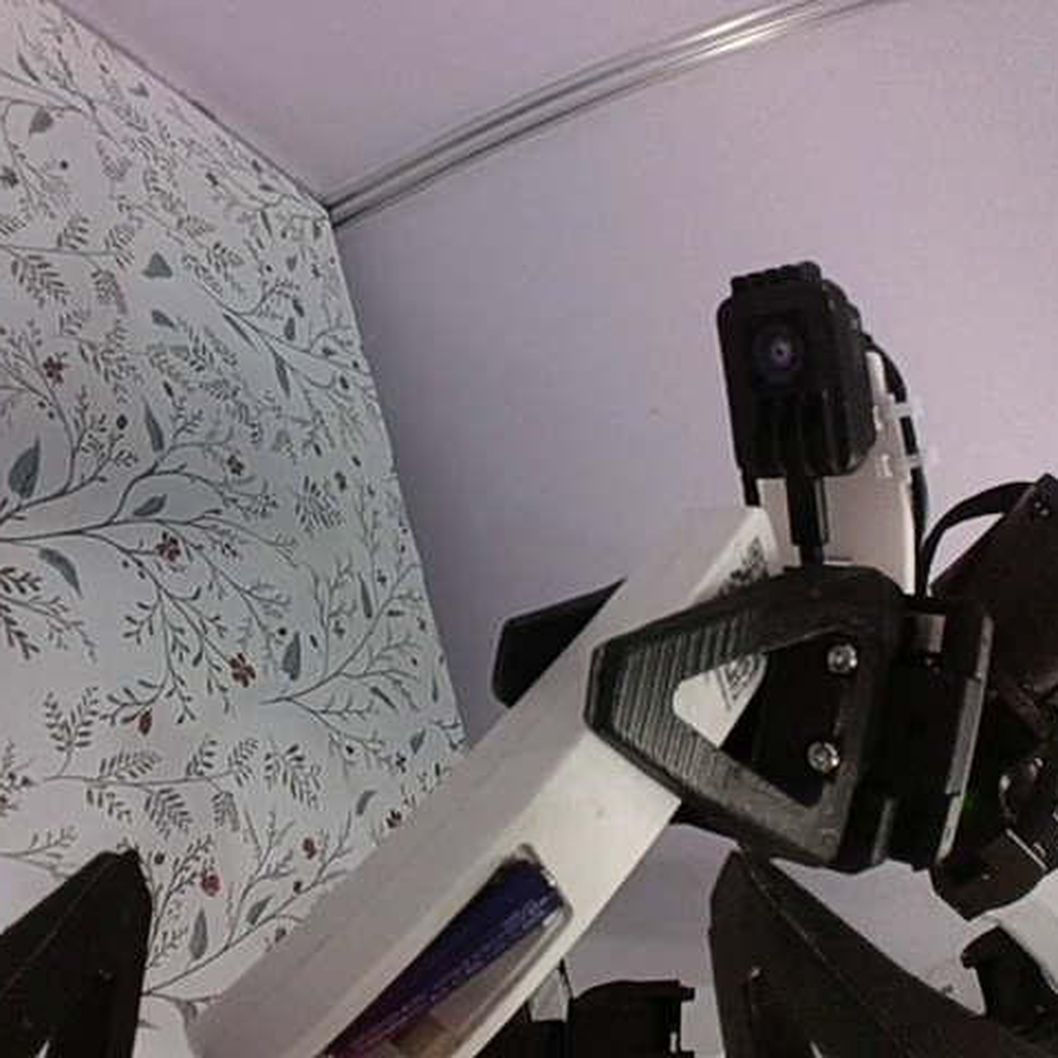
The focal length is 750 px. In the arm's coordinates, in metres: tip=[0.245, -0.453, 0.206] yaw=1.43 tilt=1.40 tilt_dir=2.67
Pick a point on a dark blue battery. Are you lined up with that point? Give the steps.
Dark blue battery: pixel (468, 959)
Going straight down, the gripper lands at: (325, 918)
Error right in the picture: about 0.016 m
Error up in the picture: about -0.005 m
Picture right, in the arm's axes = (cos(yaw), sin(yaw)) = (cos(1.43), sin(1.43)) = (0.140, 0.990)
Picture up, in the arm's axes = (-sin(yaw), cos(yaw)) = (-0.990, 0.140)
Move = error right * picture right + error up * picture up = 0.016 * (0.140, 0.990) + (-0.005) * (-0.990, 0.140) = (0.007, 0.015) m
Goal = tip + move = (0.245, -0.453) + (0.007, 0.015) = (0.252, -0.438) m
Distance to move = sqrt(0.007^2 + 0.015^2) = 0.017 m
Lined up (within 0.02 m)? 0.017 < 0.02, so yes
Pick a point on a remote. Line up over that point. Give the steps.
Remote: pixel (578, 790)
Going straight down, the gripper lands at: (325, 918)
Error right in the picture: about 0.020 m
Error up in the picture: about 0.022 m
Picture right, in the arm's axes = (cos(yaw), sin(yaw)) = (cos(1.43), sin(1.43)) = (0.140, 0.990)
Picture up, in the arm's axes = (-sin(yaw), cos(yaw)) = (-0.990, 0.140)
Move = error right * picture right + error up * picture up = 0.020 * (0.140, 0.990) + 0.022 * (-0.990, 0.140) = (-0.019, 0.023) m
Goal = tip + move = (0.245, -0.453) + (-0.019, 0.023) = (0.226, -0.430) m
Distance to move = sqrt((-0.019)^2 + 0.023^2) = 0.030 m
Already lined up (within 0.02 m)? 0.030 >= 0.02, so no
